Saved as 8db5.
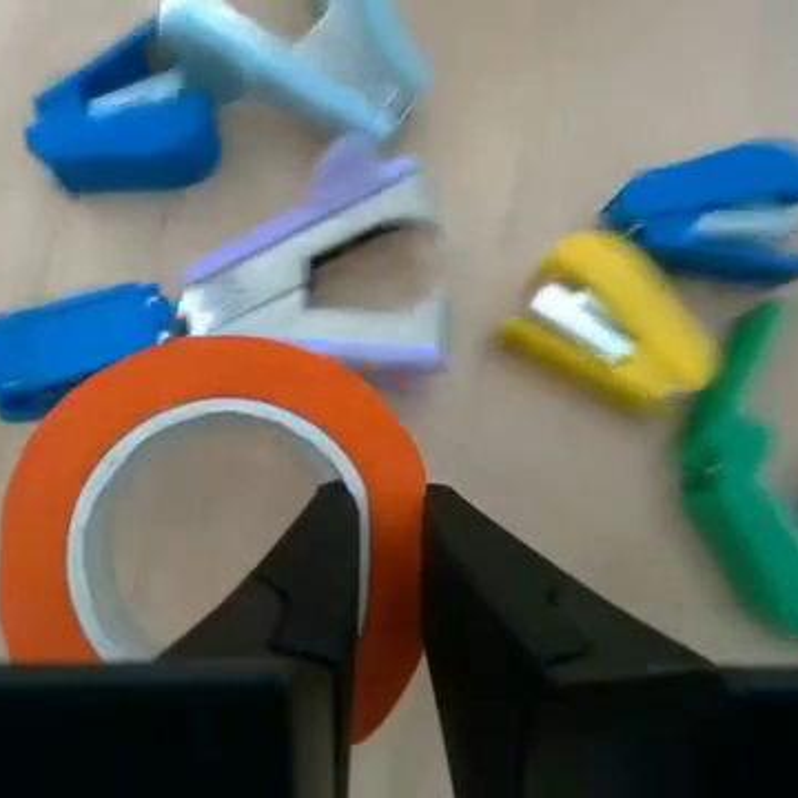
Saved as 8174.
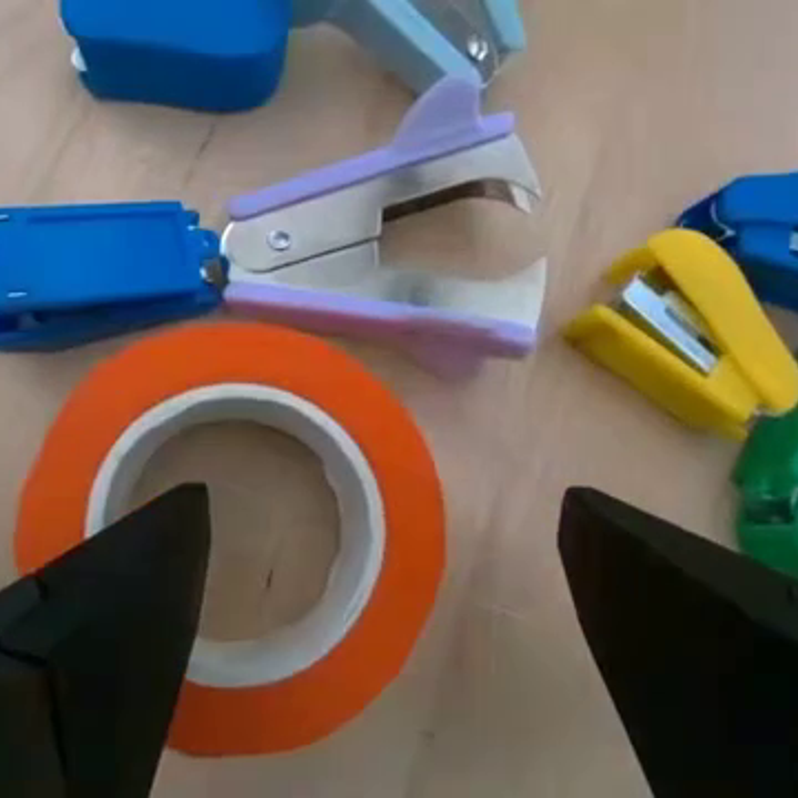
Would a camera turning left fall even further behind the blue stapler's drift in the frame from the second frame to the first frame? Yes
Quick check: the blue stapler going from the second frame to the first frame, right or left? Right
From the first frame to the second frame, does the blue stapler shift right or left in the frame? Left
